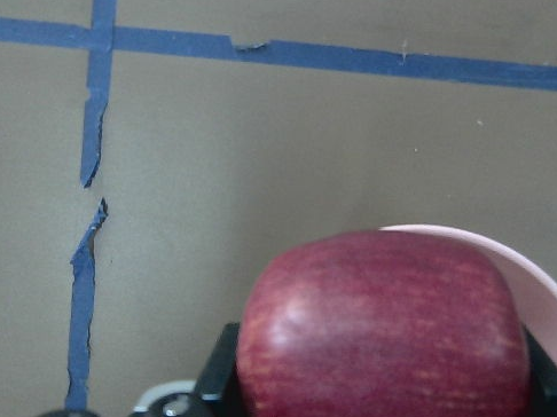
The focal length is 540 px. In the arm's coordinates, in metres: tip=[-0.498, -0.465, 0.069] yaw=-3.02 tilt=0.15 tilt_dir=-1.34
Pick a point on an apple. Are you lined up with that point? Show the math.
Apple: at (383, 364)
Going straight down, the gripper lands at: (371, 350)
Offset right in the picture ≈ 0.001 m
Offset up in the picture ≈ 0.010 m, ignoring height (the point only appears below the landing spot because of the viewpoint)
Picture right, in the arm's axes = (cos(yaw), sin(yaw)) = (cos(-3.02), sin(-3.02)) = (-0.993, -0.121)
Picture up, in the arm's axes = (-sin(yaw), cos(yaw)) = (0.121, -0.993)
Move = offset right · picture right + offset up · picture up = 0.001 · (-0.993, -0.121) + 0.010 · (0.121, -0.993) = (0.000, -0.010) m
Target = tip + move = (-0.498, -0.465) + (0.000, -0.010) = (-0.498, -0.475) m
Distance to move = √(0.000² + (-0.010)²) = 0.010 m
Lined up (within 0.02 m)? 0.010 < 0.02, so yes
